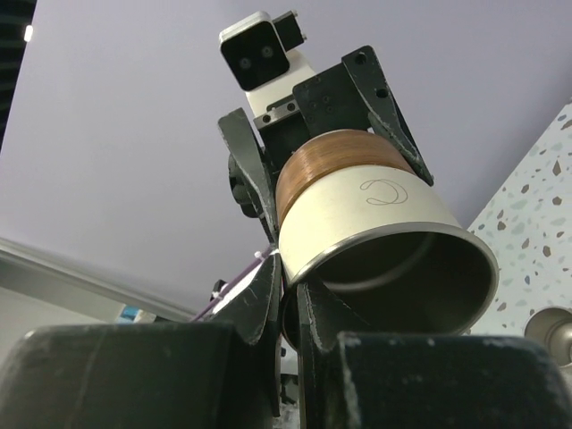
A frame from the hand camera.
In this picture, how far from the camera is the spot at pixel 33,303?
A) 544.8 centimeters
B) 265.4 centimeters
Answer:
B)
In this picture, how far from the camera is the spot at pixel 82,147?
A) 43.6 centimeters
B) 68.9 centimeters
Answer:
B)
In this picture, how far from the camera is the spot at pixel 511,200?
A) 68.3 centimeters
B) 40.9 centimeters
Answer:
A)
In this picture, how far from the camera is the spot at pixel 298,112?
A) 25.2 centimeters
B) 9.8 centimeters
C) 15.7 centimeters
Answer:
A)
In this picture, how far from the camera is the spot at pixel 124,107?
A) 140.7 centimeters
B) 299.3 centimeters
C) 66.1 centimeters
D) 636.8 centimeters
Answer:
C)
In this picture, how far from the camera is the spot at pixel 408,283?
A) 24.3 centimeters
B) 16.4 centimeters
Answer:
B)
